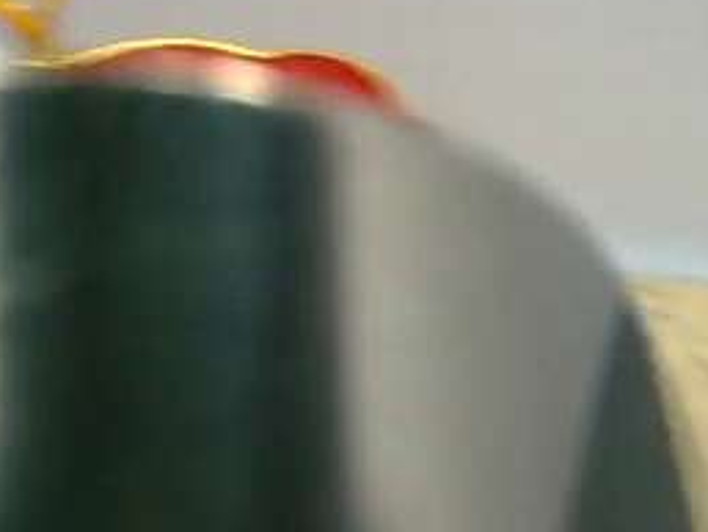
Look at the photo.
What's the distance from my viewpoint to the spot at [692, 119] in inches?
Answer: 24.5 inches
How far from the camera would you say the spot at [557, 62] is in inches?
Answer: 25.0 inches
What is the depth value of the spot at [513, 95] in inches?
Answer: 25.7 inches
